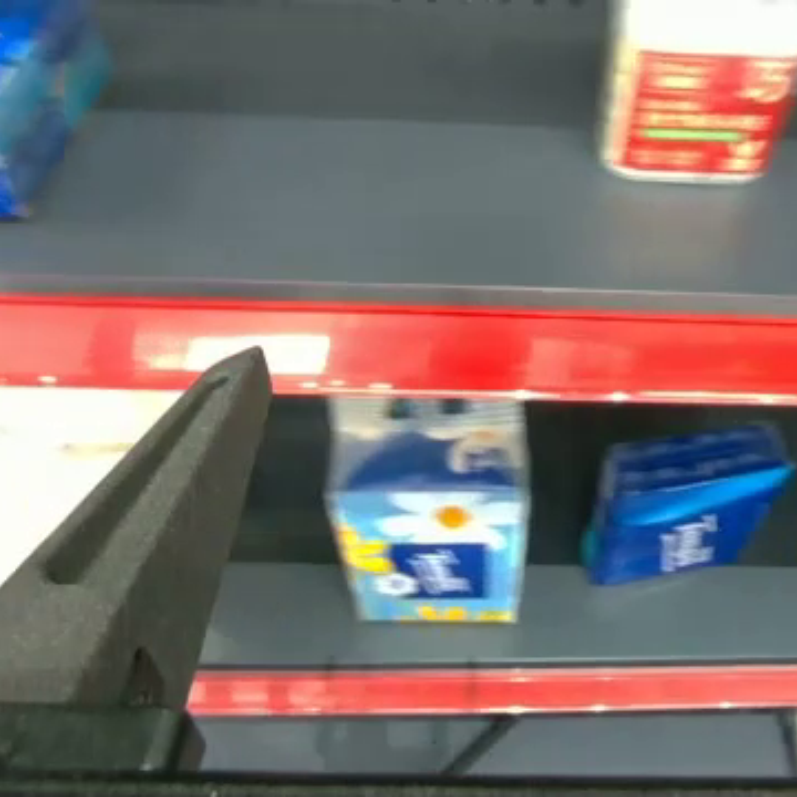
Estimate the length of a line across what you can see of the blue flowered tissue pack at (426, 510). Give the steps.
Actual span ≈ 13.6 cm
Opposite edges: (330, 510), (528, 510)
Apparent span = 528 − 330 = 198 px
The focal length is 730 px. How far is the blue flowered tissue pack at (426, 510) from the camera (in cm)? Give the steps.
Depth = focal length × actual span ÷ apparent span = 730 × 13.6 ÷ 198 = 50.1 cm
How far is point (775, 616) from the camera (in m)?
0.651
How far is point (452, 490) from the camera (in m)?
0.492
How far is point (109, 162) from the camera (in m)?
0.355
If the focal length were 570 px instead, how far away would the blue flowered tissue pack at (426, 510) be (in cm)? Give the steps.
Depth = focal length × actual span ÷ apparent span = 570 × 13.6 ÷ 198 = 39.2 cm
